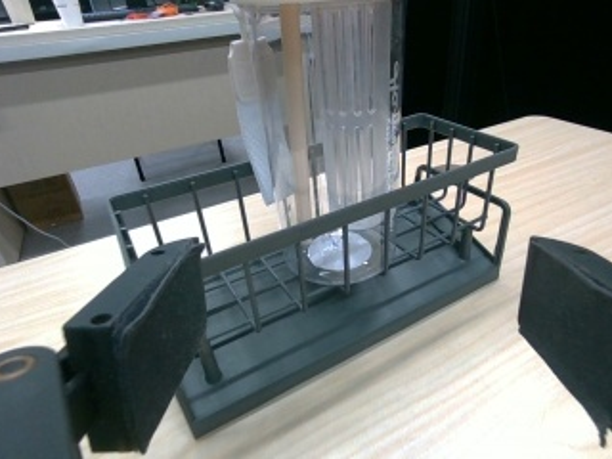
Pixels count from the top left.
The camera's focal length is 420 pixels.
Find the distance between the basket at pixel (327, 324) and the camera. (Unit: mm) 255 mm
Quick one: depth of the spot at (408, 438), in mm? 205 mm
i need the depth for the cup at pixel (352, 115)
(Unit: mm) 198 mm
What's the depth of the spot at (29, 238) in this frame, in mm? 1695 mm
I want to know how far the spot at (412, 429) is from the cup at pixel (352, 115). (Unit: mm) 161 mm
Camera-to-spot at (412, 429) range, in mm? 210 mm
Which is closer to the camera if you compare the spot at (48, 245) and the spot at (329, 88)? the spot at (329, 88)
